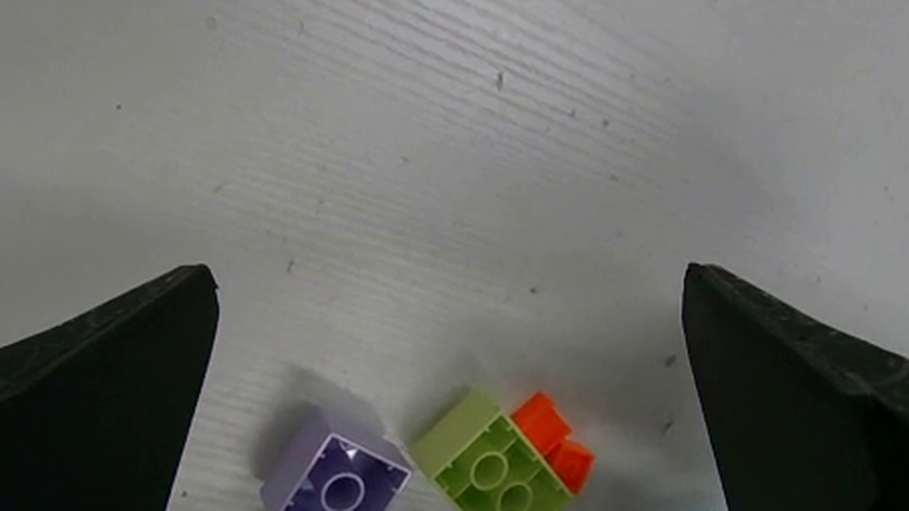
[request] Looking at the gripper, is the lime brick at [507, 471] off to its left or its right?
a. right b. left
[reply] a
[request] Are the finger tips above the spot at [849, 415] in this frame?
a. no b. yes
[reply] b
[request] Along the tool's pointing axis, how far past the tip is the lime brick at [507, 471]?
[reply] 0.4 in
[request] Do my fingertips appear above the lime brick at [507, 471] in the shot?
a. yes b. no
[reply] a
